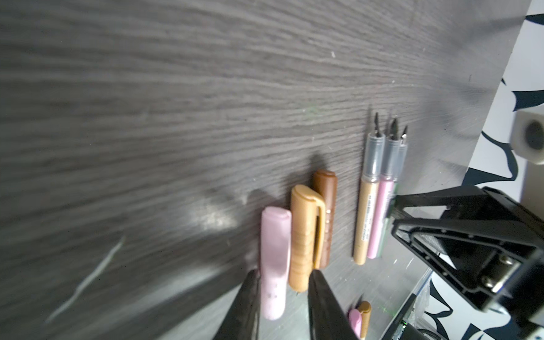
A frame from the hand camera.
Relative to the camera, the pale pink plastic pen cap at (x=273, y=245) sits at a depth of 9.0 centimetres.
Looking through the camera, the spot at (x=341, y=327) is about 6.2 centimetres away.
In this image, the depth of the spot at (x=459, y=9) is roughly 16.1 centimetres.
As for the spot at (x=421, y=72) and the spot at (x=275, y=135), the farther away is the spot at (x=421, y=72).
Seen from the camera, the spot at (x=291, y=12) lies at a depth of 7.1 centimetres.
From the lens, the spot at (x=341, y=7) is about 8.4 centimetres away.
